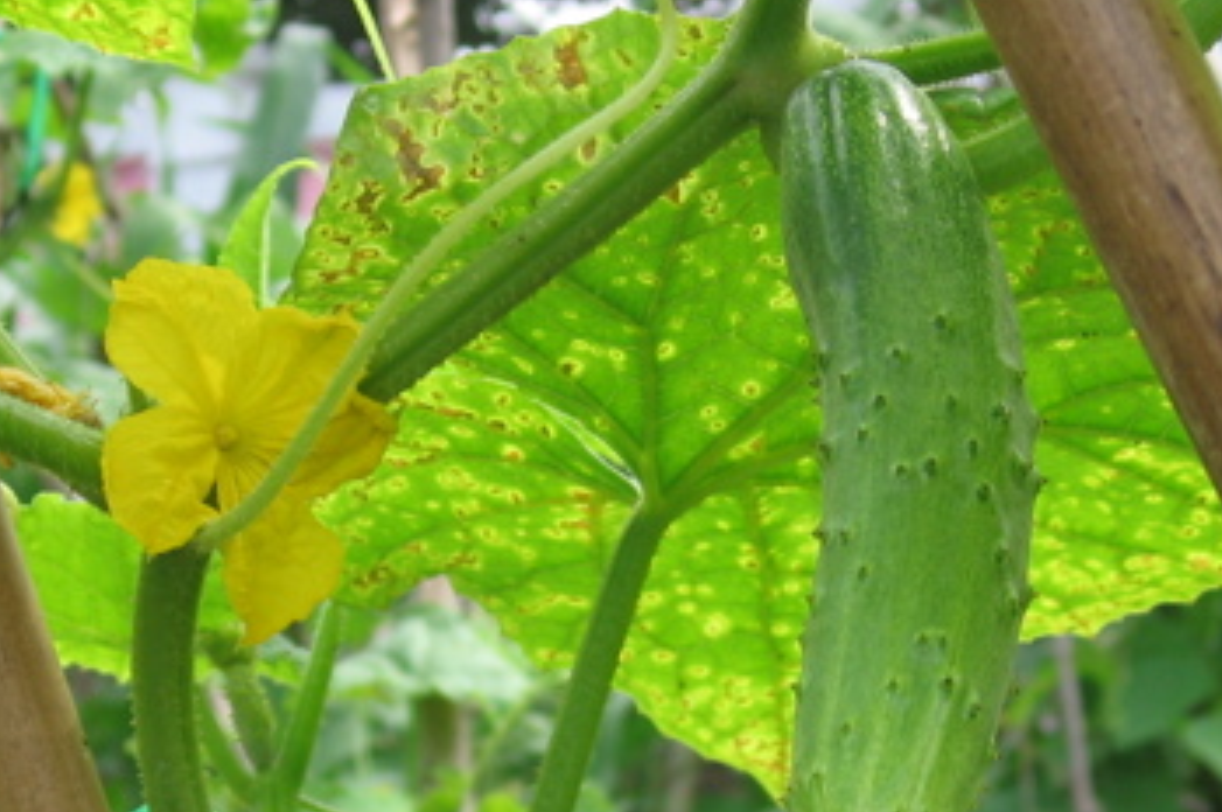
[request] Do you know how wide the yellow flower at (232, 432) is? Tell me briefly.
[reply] About 50 mm, judging by the image.
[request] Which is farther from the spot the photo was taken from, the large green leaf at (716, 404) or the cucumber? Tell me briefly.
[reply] The large green leaf is the more distant one.
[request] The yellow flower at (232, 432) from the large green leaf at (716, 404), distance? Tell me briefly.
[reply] roughly 124 mm
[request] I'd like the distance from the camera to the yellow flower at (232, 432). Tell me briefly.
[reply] Around 473 mm.
